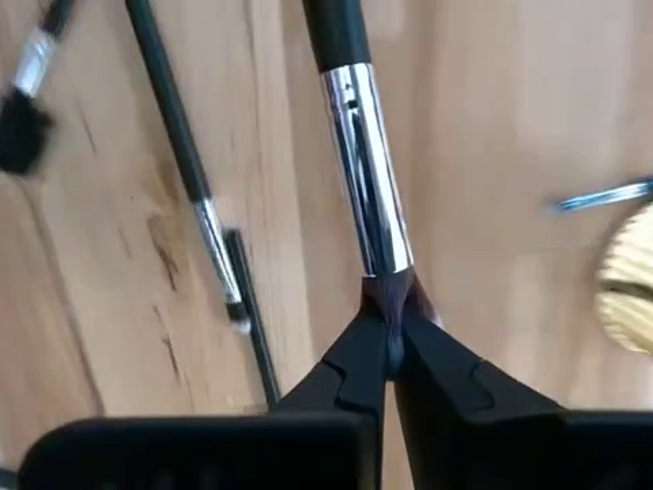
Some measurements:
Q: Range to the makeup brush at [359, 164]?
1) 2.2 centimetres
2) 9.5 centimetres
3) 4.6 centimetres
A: 2) 9.5 centimetres
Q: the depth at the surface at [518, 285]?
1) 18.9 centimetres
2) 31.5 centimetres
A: 1) 18.9 centimetres
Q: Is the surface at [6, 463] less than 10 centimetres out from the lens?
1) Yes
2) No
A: 2) No
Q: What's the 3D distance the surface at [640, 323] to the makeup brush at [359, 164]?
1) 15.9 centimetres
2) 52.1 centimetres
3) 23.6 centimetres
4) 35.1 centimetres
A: 1) 15.9 centimetres
